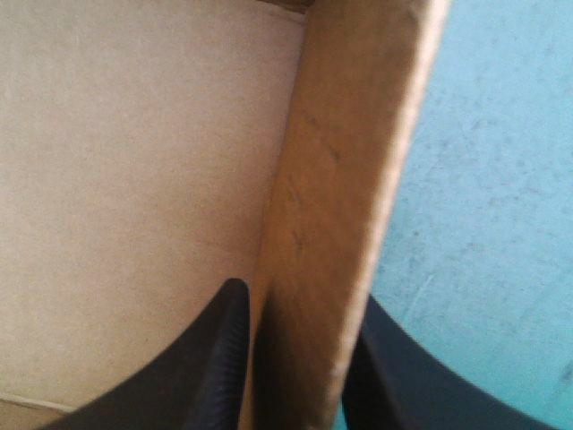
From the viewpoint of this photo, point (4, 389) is 7.2 in away.
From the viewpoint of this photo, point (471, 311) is 7.1 in away.
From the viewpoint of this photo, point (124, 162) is 6.7 in away.
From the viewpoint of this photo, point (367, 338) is 3.5 in away.
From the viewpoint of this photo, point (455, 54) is 6.5 in away.
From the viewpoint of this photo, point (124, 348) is 7.1 in away.
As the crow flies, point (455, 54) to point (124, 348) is 6.8 in.
